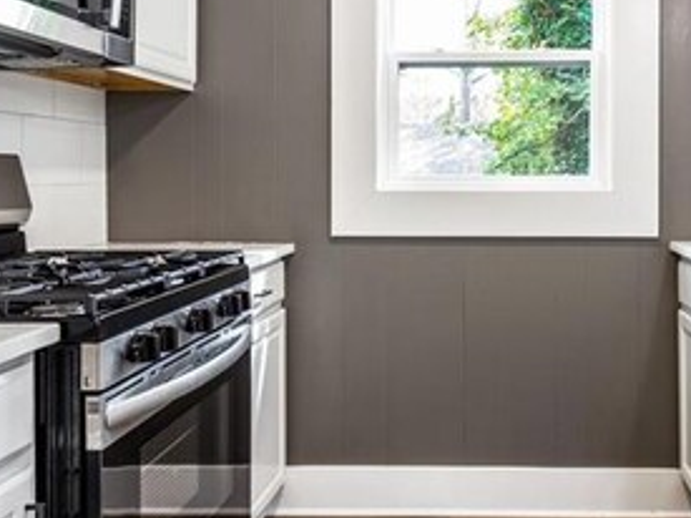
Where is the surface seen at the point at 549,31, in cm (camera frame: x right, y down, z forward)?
(70, -78, 295)

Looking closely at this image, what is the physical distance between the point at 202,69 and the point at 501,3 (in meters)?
1.04

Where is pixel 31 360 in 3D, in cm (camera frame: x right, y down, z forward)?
(-46, 15, 143)

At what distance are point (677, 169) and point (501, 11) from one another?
0.81 metres

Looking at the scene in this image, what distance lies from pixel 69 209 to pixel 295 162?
71cm

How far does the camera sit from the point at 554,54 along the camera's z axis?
2.93 meters

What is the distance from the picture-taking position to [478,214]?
2.95 m

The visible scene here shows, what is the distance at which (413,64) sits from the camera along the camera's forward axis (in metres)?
3.04

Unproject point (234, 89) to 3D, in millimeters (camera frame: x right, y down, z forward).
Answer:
(-364, -579, 3089)

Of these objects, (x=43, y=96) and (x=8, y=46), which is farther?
(x=43, y=96)

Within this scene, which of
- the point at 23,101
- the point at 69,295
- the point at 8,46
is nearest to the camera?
the point at 69,295

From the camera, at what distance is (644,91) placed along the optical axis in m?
2.82

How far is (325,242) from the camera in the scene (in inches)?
121

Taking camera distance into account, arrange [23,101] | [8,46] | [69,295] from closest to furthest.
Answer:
[69,295] < [8,46] < [23,101]

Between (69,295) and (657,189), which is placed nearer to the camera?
(69,295)

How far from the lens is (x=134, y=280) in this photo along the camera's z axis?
5.84 feet

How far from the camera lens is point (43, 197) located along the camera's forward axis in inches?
109

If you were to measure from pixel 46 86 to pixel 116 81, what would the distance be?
0.71ft

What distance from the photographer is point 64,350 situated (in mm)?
1452

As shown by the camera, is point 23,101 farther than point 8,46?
Yes

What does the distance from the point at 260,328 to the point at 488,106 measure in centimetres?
107

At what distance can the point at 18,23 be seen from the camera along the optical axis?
186 cm

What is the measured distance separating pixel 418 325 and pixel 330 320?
299 mm
